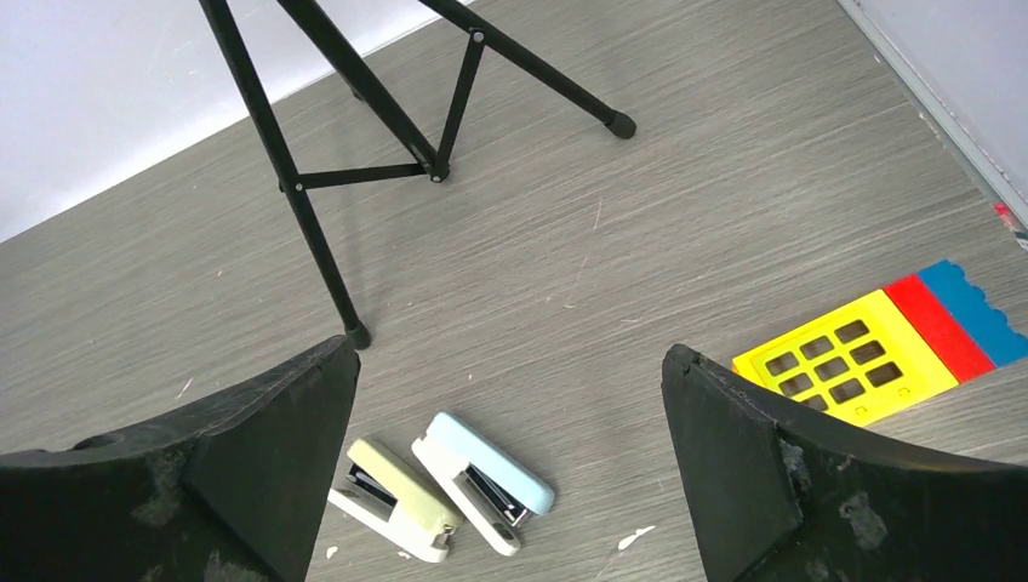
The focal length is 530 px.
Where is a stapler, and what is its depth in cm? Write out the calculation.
Location: (490, 485)
Edge pixels: (419, 438), (523, 518)
Size in the image = sqrt((523 - 419)^2 + (518 - 438)^2) = 131 px
Physical size: about 9.2 cm
Distance from the camera = focal length * physical size / size in the image = 530 * 9.2 / 131 = 37.2 cm
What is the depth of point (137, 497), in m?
0.064
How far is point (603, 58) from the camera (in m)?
0.477
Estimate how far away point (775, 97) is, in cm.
40.7
